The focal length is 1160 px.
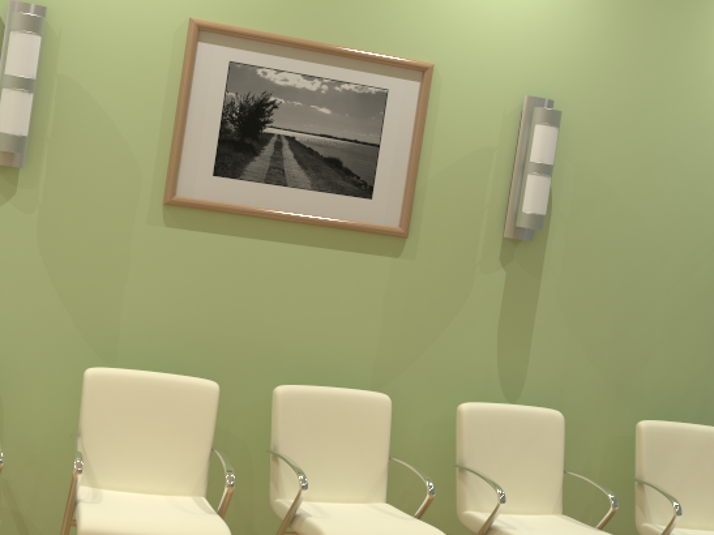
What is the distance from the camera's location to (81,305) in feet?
13.7

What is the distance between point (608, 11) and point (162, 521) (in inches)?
109

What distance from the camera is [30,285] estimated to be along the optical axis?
4.10 meters

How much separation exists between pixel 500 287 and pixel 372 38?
1148mm

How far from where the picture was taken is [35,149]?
4.06 m

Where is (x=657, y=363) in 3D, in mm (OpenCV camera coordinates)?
(1279, 408, 5128)

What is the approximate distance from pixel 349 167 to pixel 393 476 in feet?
4.13

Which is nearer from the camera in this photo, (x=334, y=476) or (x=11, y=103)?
(x=11, y=103)

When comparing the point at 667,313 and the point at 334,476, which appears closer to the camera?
the point at 334,476

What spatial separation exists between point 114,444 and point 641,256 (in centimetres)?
238

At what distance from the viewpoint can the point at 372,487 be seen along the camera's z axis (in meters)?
4.43

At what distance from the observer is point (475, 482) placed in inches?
180

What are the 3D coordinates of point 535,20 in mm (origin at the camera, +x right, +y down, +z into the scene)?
(721, -1003, 4740)

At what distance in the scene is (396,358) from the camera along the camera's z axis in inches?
184

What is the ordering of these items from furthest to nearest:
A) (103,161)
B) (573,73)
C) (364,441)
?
(573,73), (364,441), (103,161)

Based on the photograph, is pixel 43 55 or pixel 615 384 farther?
pixel 615 384

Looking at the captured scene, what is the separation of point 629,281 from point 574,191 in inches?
18.6

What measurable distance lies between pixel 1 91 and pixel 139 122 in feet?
1.72

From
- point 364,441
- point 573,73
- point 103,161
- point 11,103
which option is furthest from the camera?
point 573,73

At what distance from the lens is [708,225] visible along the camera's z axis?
16.9 feet

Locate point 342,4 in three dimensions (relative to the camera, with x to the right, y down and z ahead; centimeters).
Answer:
(-6, -101, 443)

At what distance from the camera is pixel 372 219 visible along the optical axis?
15.0ft

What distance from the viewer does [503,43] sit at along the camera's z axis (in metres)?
4.70
